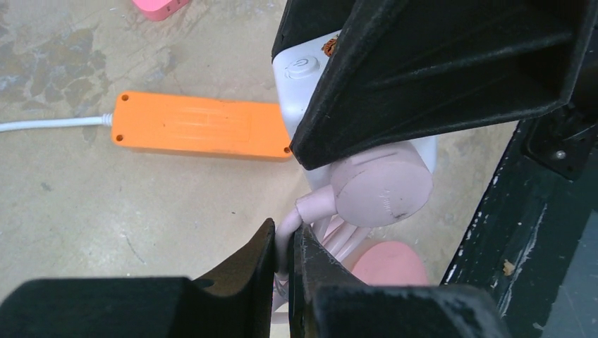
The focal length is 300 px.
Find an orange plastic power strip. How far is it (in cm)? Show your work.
Position in the image: (163, 122)
Endpoints: (200, 152), (205, 98)
Size in the image = sqrt((205 - 200)^2 + (152 - 98)^2) = 54 px
True size: about 4.9 cm
Depth = focal length * true size / size in the image = 300 * 4.9 / 54 = 27.2 cm
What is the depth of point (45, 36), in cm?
29.1
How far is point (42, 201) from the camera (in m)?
0.27
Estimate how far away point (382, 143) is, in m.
0.10
